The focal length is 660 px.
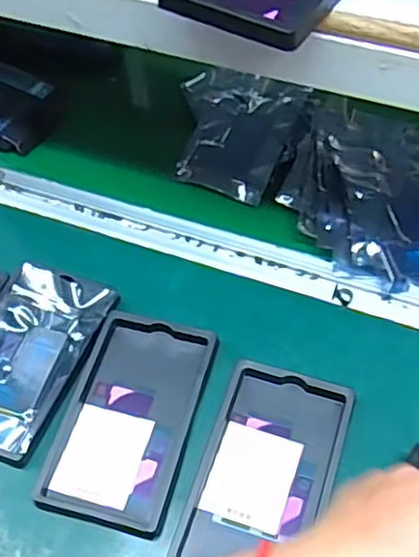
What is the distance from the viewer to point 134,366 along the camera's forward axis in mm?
520

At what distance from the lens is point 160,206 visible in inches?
25.09

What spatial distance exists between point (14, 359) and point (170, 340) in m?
0.125

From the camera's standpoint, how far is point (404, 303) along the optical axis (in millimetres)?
552

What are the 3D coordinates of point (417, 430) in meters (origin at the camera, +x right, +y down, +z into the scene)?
(0.151, 0.111, 0.473)

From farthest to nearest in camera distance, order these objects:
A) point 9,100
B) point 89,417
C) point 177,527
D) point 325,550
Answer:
point 9,100 > point 89,417 > point 177,527 > point 325,550

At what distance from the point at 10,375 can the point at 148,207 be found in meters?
0.211

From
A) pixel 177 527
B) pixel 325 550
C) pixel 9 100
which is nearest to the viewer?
pixel 325 550

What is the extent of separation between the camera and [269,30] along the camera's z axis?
37.7cm

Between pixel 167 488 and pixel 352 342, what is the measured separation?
0.189 m

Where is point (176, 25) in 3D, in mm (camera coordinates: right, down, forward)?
(-22, -170, 455)

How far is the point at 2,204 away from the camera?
0.643m

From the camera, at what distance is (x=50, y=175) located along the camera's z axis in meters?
0.660

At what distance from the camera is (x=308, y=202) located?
0.595 meters

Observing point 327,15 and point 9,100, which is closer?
point 327,15

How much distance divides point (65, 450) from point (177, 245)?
0.214 metres

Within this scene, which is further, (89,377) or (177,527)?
(89,377)

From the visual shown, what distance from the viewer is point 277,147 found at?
0.635m

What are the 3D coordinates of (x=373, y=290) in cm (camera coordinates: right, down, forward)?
(13.8, 1.0, 55.4)

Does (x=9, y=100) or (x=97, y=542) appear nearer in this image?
(x=97, y=542)

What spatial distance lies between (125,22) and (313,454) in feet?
1.087

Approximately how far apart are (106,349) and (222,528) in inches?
6.55

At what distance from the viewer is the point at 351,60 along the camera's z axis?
0.412m
